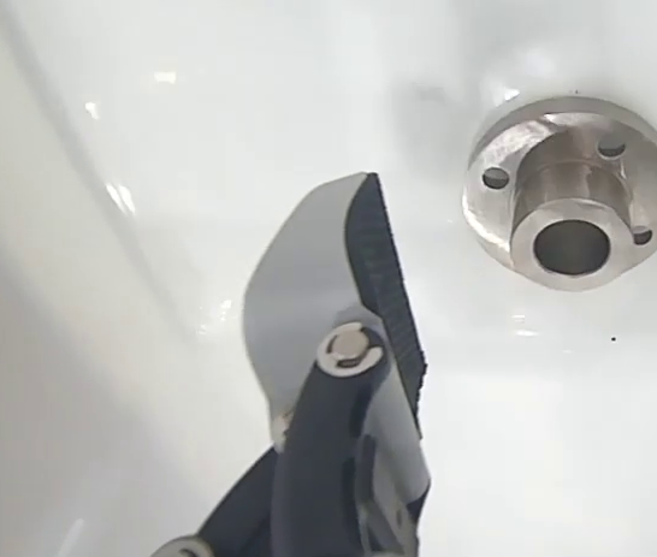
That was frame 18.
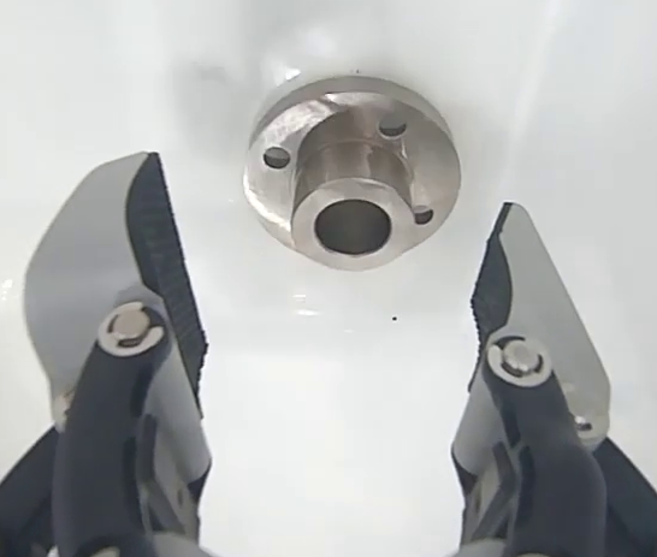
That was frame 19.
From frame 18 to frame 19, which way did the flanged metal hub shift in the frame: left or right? left
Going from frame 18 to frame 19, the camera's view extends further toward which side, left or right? right
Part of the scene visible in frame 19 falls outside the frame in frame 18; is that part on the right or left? right
